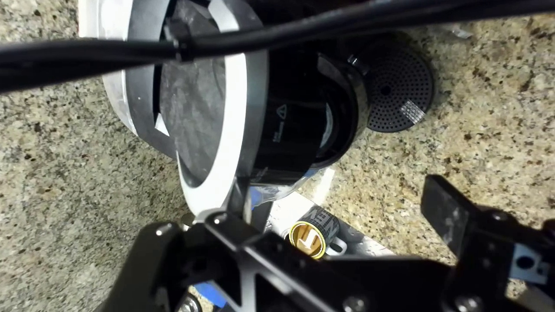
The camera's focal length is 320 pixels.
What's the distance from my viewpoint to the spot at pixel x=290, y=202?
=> 81.8 cm
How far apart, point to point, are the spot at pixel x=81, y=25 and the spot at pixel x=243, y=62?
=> 31.8 cm
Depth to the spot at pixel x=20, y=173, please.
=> 40.9 cm
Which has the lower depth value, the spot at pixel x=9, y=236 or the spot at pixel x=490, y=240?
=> the spot at pixel x=490, y=240
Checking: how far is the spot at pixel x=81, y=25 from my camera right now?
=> 38.3 cm
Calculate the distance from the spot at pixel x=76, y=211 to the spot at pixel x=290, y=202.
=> 47.0 cm
